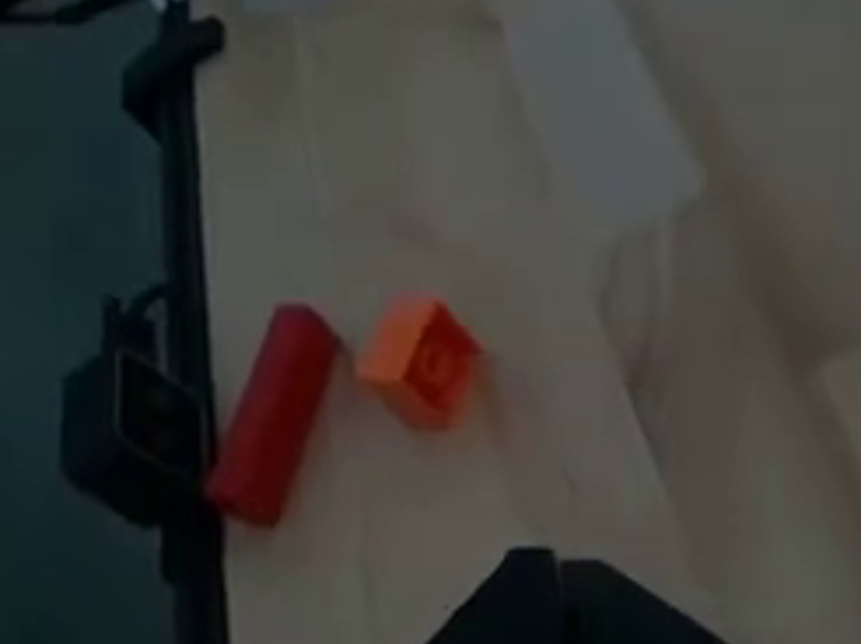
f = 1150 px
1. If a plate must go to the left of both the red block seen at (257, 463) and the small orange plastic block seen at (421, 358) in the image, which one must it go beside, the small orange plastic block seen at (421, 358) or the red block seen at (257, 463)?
The red block.
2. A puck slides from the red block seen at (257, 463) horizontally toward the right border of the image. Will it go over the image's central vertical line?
Yes.
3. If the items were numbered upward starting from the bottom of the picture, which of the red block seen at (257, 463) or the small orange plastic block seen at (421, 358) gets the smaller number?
The red block.
